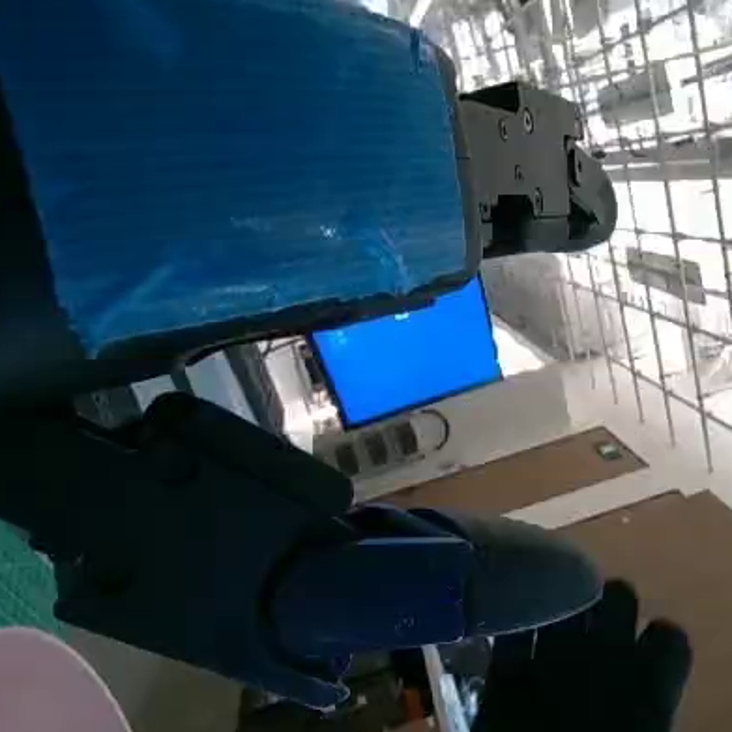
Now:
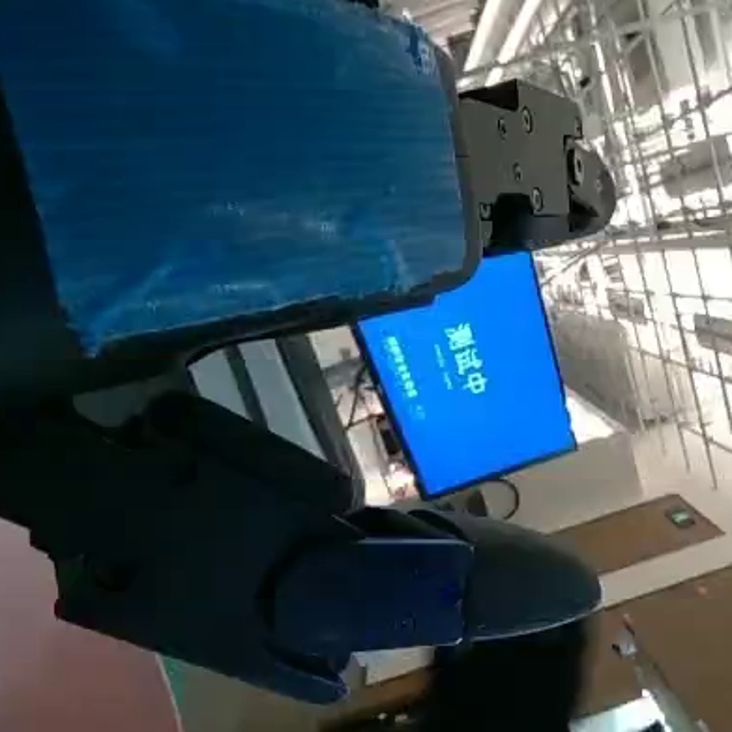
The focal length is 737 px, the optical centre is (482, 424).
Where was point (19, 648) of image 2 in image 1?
out of view
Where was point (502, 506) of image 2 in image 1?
[432, 438]
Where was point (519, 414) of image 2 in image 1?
[445, 343]
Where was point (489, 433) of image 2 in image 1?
[414, 361]
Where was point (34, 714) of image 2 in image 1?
out of view
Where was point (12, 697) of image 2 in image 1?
out of view
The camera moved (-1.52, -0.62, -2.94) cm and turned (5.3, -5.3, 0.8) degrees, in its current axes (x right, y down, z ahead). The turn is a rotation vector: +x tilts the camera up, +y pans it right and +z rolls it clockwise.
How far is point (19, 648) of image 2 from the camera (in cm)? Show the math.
Match in image 1: out of view, so can't triangulate
Depth by eye ≈ 30.7 cm
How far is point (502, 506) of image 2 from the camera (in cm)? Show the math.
Match in image 1: (432, 438)
Lens distortion: small
Without the rotation = (432, 438) rotated by (-5.3, 5.3, -0.8) degrees = (501, 507)
Shift in x = 501 - 502 = -1 px, too small to triangulate
Depth by eye ≈ 486.7 cm
